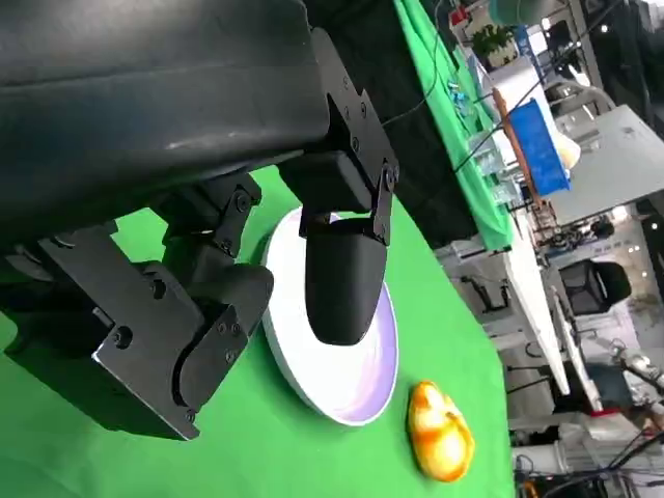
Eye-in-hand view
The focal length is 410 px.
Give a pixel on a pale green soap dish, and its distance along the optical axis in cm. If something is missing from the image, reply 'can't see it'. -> can't see it
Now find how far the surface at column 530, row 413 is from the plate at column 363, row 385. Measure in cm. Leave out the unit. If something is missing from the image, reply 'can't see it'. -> 305.6
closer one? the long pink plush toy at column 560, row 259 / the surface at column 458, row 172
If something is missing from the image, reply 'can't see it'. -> can't see it
